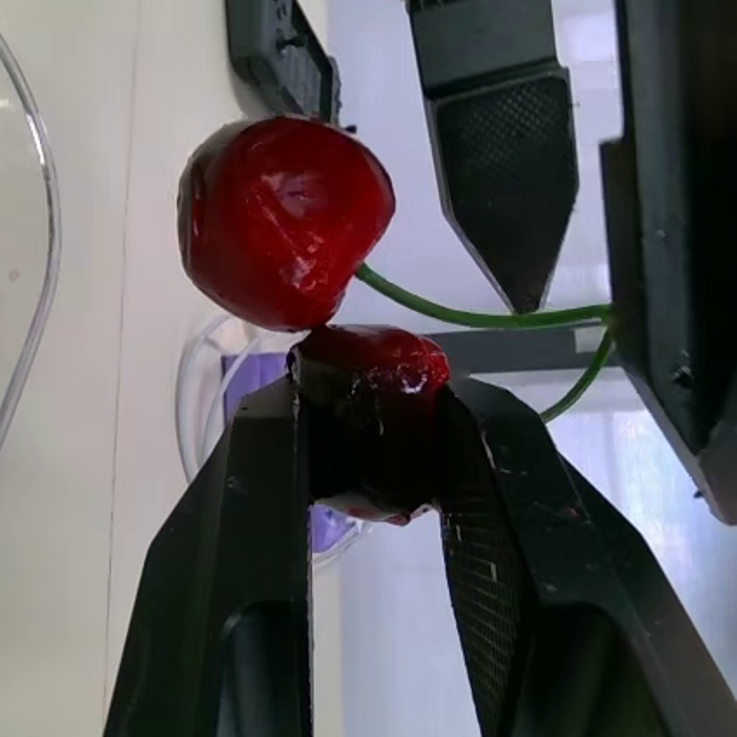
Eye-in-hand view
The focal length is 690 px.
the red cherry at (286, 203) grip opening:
0.026 m
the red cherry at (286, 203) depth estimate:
0.086 m
